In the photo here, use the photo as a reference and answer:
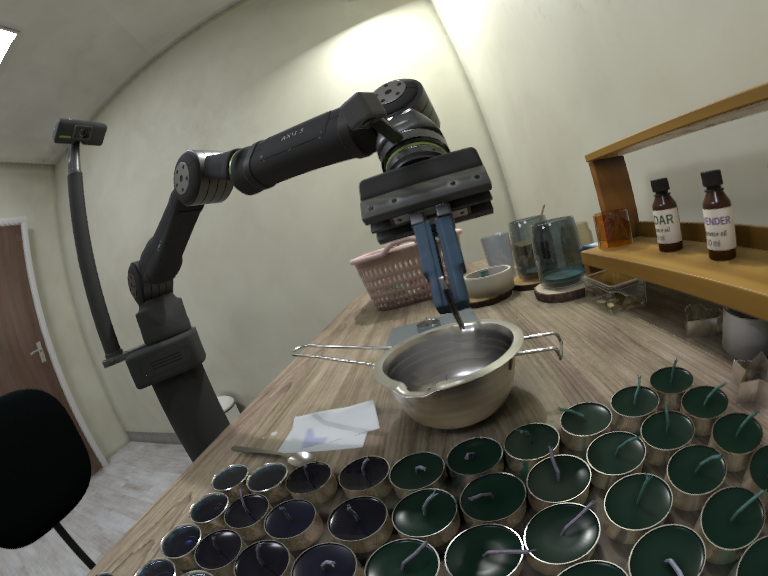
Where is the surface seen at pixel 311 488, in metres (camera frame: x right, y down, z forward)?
(-0.052, 0.144, 0.191)

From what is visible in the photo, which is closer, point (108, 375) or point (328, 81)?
point (328, 81)

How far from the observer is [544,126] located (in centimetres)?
68.7

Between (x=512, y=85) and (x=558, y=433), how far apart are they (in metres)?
0.968

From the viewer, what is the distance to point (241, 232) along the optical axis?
1.415 meters

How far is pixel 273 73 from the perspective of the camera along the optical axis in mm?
1247

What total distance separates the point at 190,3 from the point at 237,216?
4.476 ft

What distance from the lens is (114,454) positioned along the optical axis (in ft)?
5.514

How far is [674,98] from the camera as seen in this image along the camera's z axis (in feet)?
0.782

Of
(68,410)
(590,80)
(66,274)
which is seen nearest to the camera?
(590,80)

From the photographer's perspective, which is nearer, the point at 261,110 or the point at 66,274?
the point at 261,110

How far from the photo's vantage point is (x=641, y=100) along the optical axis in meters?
0.308

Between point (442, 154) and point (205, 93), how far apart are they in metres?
1.749

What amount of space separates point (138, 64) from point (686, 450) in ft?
8.667

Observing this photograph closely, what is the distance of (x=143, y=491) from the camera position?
3.966ft

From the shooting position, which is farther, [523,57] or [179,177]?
[523,57]

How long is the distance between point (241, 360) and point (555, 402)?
5.363 ft

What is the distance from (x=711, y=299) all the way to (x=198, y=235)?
1819 millimetres

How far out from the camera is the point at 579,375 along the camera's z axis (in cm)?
24.3

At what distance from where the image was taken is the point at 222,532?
150mm

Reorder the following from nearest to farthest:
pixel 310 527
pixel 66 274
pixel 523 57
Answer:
pixel 310 527
pixel 523 57
pixel 66 274

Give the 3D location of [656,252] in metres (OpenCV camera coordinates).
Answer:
(0.319, -0.042, 0.270)

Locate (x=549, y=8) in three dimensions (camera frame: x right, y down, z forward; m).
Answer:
(0.336, -0.568, 0.395)
